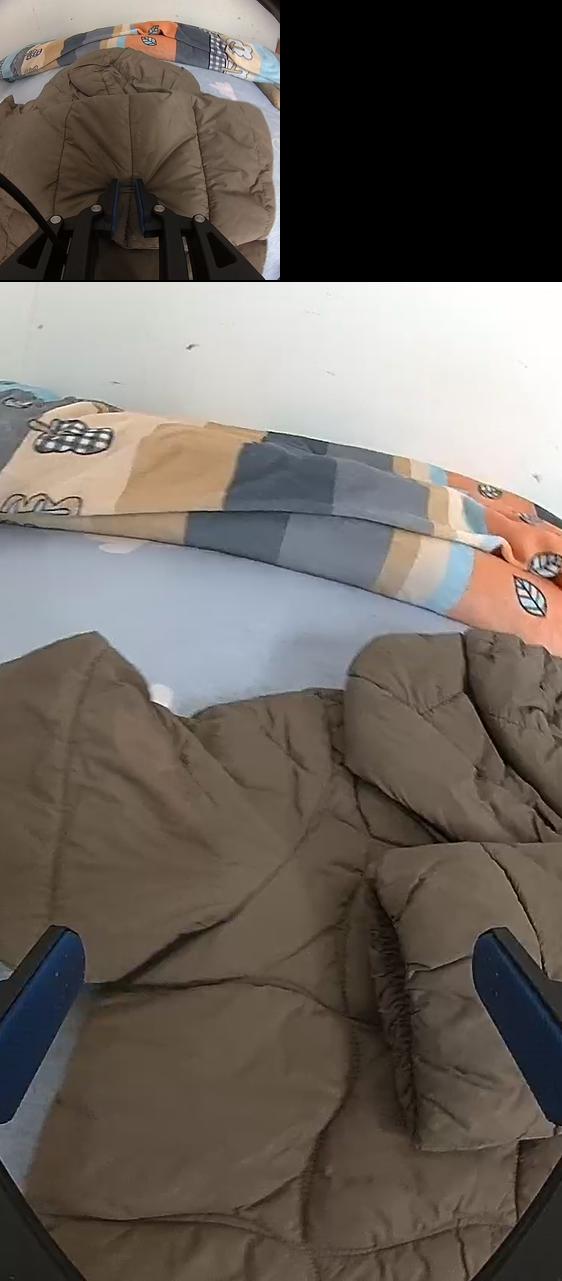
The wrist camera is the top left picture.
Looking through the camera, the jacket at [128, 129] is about 0.128 m away.
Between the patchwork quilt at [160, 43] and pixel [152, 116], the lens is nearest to pixel [152, 116].
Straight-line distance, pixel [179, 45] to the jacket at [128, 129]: 0.402 m.
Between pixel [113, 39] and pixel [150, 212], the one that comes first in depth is pixel [150, 212].
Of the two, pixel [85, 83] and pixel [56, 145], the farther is pixel [85, 83].
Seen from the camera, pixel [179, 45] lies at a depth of 0.345 m.
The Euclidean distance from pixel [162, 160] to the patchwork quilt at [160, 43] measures 0.418 m.
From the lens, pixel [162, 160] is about 0.110 m away.
